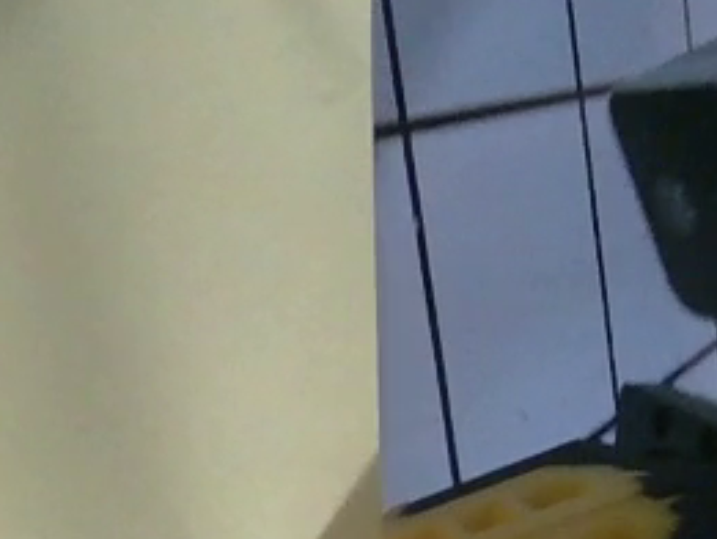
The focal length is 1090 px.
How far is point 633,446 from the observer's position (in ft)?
0.69

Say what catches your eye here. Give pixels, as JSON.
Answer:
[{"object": "paper", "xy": [59, 314]}]

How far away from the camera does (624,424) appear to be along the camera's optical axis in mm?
216

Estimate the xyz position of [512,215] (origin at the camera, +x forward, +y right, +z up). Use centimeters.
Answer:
(30.2, 4.0, 1.4)

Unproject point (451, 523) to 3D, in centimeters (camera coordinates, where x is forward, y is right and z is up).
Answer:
(17.6, 1.5, -4.1)

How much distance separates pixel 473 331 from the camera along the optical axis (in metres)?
0.28

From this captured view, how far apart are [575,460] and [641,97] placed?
0.200ft

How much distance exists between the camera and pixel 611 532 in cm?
16.1

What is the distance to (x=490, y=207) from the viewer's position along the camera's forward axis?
29.2 cm

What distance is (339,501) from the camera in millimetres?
160

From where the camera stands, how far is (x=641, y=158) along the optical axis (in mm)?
179

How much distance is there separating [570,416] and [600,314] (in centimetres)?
3.8

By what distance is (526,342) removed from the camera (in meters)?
0.30
